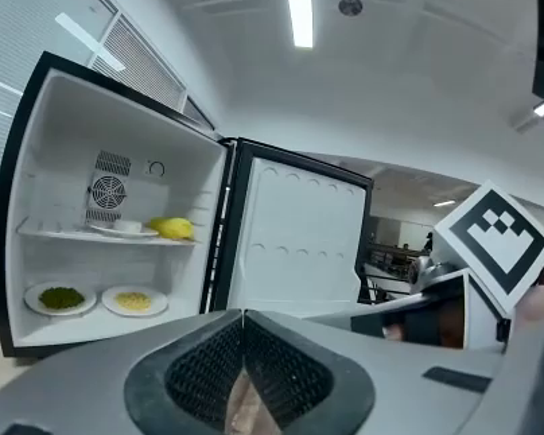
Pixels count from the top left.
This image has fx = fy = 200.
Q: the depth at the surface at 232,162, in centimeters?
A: 44.1 cm
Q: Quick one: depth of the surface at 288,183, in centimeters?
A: 48.4 cm
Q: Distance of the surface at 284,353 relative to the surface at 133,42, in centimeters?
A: 209.0 cm
